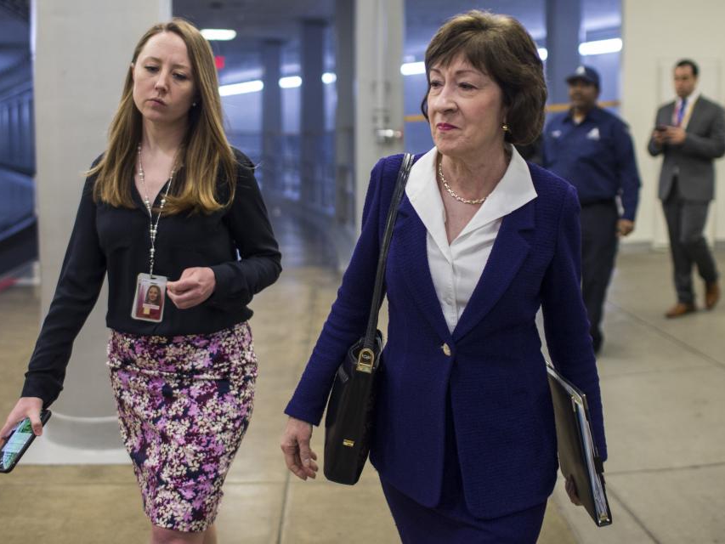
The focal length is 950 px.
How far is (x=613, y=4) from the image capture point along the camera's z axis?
1954 cm

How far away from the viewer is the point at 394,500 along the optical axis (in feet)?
7.19

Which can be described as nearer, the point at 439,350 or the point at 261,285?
the point at 439,350

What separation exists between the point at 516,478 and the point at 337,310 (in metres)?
0.54

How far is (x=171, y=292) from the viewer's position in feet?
7.91

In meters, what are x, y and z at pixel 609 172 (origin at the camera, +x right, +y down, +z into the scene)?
(1.62, -0.65, 6.24)

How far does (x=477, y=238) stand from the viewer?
2.04 metres

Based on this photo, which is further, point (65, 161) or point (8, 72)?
point (8, 72)

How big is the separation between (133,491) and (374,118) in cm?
561

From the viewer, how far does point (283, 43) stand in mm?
28845

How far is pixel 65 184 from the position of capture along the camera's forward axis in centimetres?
432

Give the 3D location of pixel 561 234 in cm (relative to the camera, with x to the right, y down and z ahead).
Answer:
(43, -8, 204)

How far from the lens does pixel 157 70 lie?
2557 millimetres

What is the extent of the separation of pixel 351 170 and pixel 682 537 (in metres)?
12.2

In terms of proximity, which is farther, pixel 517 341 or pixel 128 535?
pixel 128 535

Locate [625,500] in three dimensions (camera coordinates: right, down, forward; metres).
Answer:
(1.12, 0.97, 4.05)

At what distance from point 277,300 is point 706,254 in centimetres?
397

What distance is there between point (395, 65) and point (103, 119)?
528 centimetres

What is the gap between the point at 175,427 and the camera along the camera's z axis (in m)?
2.52

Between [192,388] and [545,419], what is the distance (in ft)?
3.20

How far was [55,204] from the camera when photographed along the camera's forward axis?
4.35m

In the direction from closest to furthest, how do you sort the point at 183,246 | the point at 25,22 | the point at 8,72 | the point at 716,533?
the point at 183,246 → the point at 716,533 → the point at 25,22 → the point at 8,72

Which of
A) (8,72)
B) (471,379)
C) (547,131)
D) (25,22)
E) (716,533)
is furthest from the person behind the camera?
(8,72)
